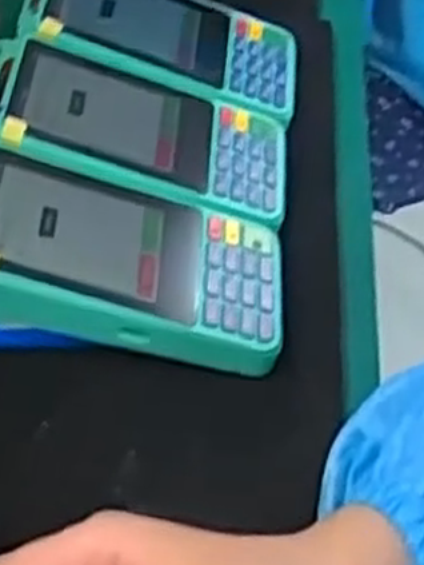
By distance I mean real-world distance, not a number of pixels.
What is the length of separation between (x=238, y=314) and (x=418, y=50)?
512 millimetres

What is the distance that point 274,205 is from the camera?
487mm

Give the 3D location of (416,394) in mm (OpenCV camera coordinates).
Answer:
(75, 41, 392)

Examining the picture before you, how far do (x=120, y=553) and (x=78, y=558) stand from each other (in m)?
0.014

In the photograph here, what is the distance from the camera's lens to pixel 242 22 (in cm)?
55.0

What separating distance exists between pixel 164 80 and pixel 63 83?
58 mm

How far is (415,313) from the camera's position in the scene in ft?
4.546

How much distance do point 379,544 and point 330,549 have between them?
0.68 inches

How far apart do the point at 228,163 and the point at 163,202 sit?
4.5 cm

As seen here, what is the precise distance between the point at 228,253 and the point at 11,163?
0.104 m

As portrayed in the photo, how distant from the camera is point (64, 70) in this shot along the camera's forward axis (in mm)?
483

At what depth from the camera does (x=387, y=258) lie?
137.1cm

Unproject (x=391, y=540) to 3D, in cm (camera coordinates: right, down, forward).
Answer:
(5.9, 8.5, 35.7)

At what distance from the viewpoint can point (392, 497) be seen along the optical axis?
36.6 centimetres

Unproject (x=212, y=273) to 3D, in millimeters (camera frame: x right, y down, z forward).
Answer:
(0, -4, 447)

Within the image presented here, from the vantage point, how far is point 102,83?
48.9cm

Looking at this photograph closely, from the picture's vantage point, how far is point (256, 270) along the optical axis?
1.500 ft

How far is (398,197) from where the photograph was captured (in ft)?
3.073
